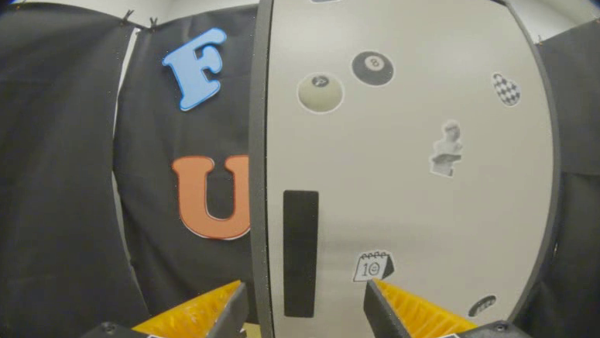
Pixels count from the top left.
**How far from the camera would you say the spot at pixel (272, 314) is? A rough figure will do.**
251 mm

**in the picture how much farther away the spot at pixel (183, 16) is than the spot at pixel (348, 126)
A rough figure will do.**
626 mm

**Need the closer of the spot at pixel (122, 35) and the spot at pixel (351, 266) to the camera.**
the spot at pixel (351, 266)

